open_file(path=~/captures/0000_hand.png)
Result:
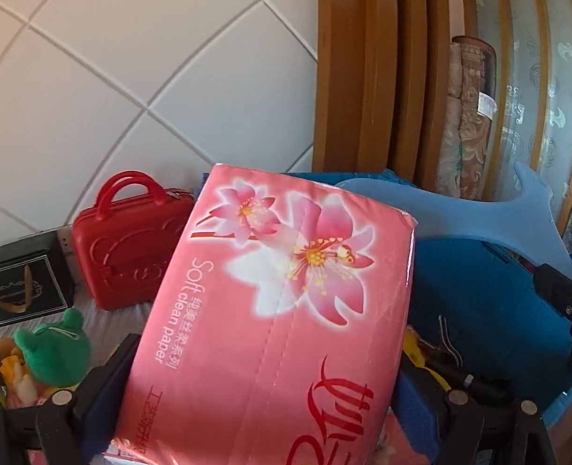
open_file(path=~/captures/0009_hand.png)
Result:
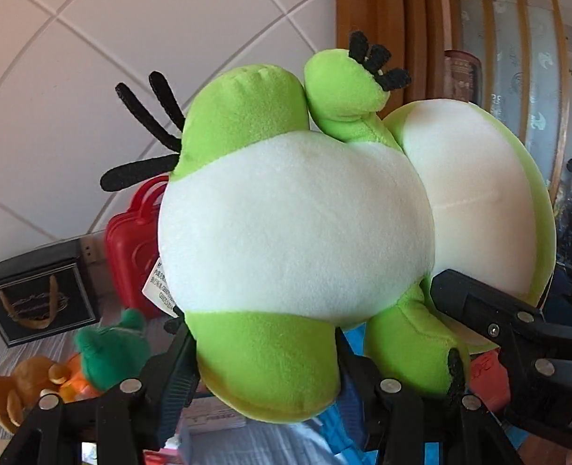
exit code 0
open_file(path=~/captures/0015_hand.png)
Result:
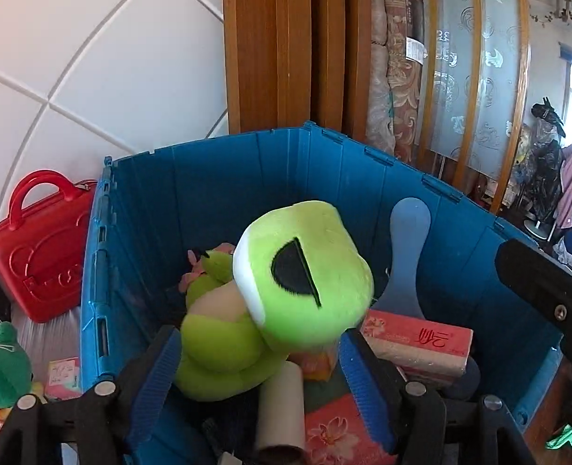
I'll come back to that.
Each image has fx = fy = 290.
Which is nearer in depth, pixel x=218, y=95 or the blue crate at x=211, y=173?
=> The blue crate at x=211, y=173.
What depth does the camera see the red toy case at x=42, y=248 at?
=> 38.4 centimetres.
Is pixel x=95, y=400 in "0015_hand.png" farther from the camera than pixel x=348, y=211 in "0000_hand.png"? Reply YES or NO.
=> NO.
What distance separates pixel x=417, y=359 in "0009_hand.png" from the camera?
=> 8.3 centimetres.
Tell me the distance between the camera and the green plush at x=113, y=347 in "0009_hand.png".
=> 31.6 centimetres.
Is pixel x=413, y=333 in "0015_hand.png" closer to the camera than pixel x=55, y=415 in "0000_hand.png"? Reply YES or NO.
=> NO.
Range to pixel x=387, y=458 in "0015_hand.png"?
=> 16.8 centimetres.
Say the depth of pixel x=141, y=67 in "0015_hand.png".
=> 52.0 centimetres.
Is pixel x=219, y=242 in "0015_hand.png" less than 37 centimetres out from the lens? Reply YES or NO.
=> NO.
